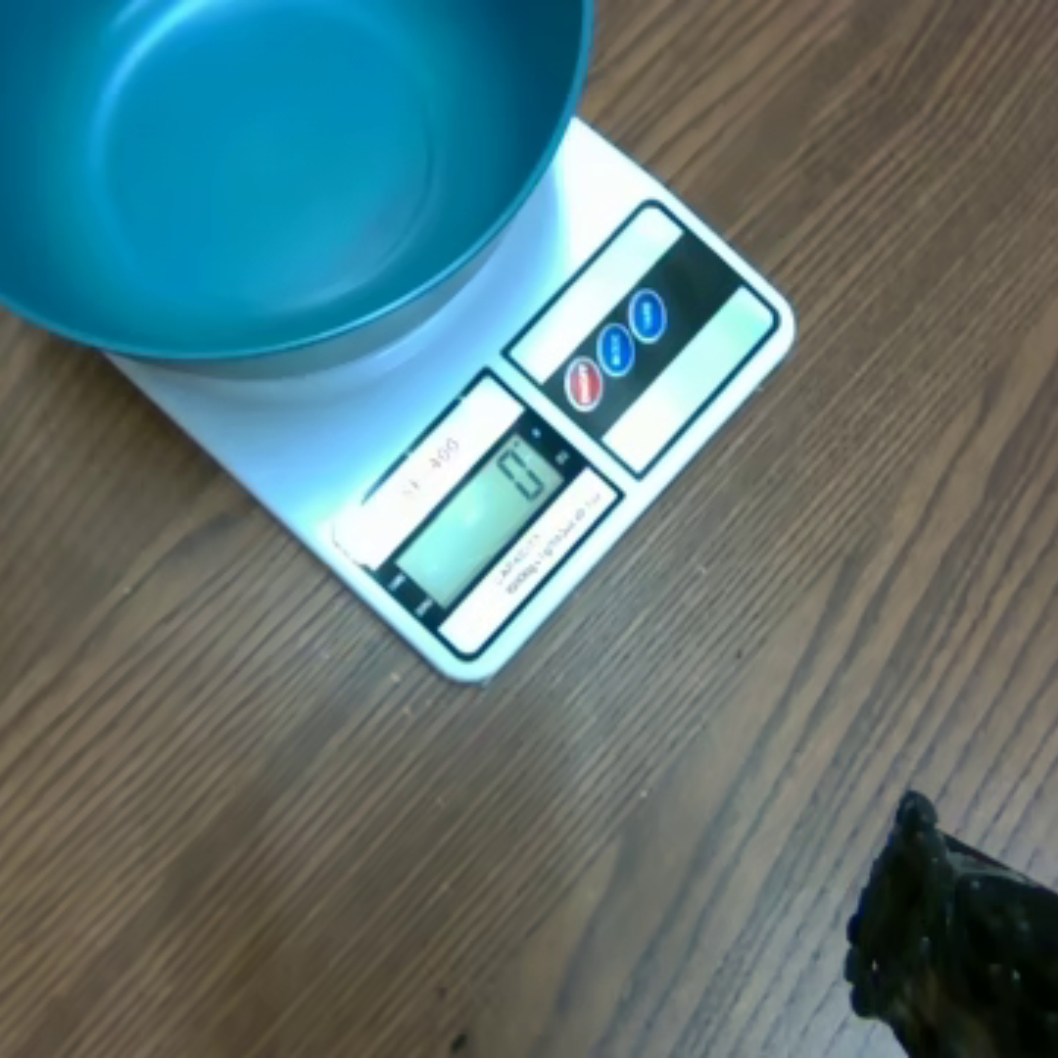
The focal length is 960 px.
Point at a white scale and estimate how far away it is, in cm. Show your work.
Location: (459, 459)
Opposite edges: (294, 529), (638, 167)
Apparent size = √((638 − 294)² + (529 − 167)²) = 499 px
True size ≈ 15.1 cm
Depth = focal length × true size / apparent size = 960 × 15.1 / 499 = 29.1 cm
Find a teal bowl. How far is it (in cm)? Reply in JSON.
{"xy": [210, 174], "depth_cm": 28.2}
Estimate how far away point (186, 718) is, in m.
0.29
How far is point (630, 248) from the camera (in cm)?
28.6
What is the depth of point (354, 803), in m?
0.28
